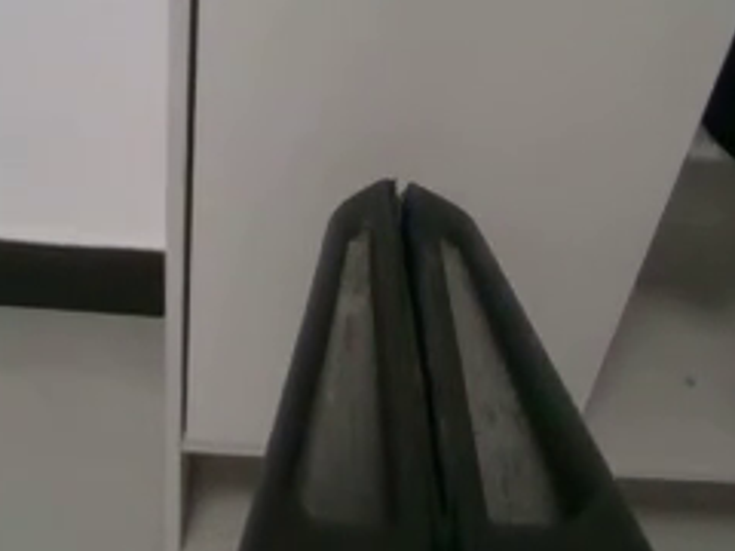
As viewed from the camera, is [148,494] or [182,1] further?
[148,494]

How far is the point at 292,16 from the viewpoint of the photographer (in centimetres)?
39.8

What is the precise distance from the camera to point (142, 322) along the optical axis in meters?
0.81

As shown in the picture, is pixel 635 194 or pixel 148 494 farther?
pixel 148 494

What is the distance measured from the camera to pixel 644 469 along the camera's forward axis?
0.63m

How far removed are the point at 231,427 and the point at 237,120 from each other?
0.20 meters

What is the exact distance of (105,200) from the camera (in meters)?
0.76

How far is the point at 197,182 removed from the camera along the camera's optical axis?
444 mm

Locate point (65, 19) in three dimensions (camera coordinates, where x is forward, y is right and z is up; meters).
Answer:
(0.661, -0.205, 0.173)

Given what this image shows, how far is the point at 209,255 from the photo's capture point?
474 millimetres

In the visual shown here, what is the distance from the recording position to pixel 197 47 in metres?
0.40

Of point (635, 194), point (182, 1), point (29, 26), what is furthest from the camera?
point (29, 26)

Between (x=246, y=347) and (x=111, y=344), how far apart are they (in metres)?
0.31

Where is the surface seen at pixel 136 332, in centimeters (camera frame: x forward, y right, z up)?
(80.5, -19.0, -4.6)

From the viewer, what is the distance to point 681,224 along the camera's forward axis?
800 millimetres

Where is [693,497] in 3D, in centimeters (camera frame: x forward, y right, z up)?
(74.6, 23.7, -16.3)

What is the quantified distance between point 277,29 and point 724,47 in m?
0.19

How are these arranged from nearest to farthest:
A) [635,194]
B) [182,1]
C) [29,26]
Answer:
[182,1]
[635,194]
[29,26]

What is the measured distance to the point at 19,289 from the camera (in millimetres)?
793

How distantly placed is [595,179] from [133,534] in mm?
409

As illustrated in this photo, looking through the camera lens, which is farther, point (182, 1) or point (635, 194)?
point (635, 194)

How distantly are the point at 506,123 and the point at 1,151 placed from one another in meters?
0.43

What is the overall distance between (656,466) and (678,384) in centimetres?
7.8
